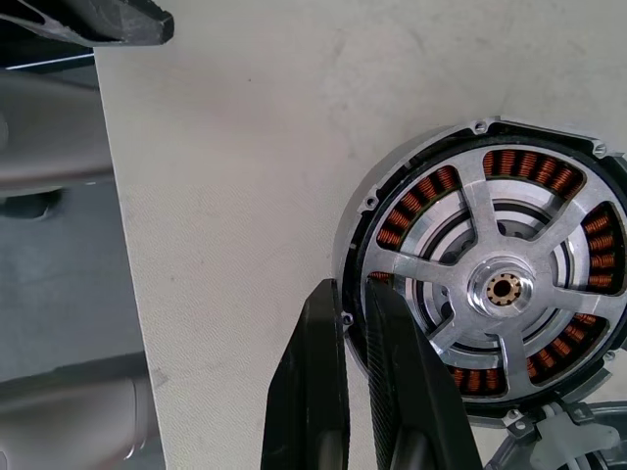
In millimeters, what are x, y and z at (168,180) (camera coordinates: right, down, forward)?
(-53, -19, 147)

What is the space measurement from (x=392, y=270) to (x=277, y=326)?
64mm

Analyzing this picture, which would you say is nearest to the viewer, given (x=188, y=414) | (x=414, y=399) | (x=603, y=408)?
(x=414, y=399)

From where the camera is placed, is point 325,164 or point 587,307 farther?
point 325,164

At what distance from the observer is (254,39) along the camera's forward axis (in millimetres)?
151

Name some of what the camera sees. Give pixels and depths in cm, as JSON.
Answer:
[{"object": "silver spoked rotor", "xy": [505, 288], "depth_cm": 9.6}, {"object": "motor housing", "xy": [534, 164], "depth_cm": 9.8}]

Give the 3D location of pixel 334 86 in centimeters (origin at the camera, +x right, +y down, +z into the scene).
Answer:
(1.0, -5.7, 15.2)

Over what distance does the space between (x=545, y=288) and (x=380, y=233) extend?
1.69 inches

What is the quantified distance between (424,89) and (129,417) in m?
0.357

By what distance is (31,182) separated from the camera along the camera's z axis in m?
0.307

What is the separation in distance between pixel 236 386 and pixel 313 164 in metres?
0.090

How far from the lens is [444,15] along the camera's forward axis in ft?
0.514

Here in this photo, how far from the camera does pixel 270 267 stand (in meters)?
0.147

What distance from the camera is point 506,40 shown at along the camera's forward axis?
0.516 ft

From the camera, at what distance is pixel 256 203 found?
0.486 ft

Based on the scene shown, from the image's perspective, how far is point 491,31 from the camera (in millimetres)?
157

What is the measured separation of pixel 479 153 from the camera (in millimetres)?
97

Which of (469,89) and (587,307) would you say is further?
(469,89)
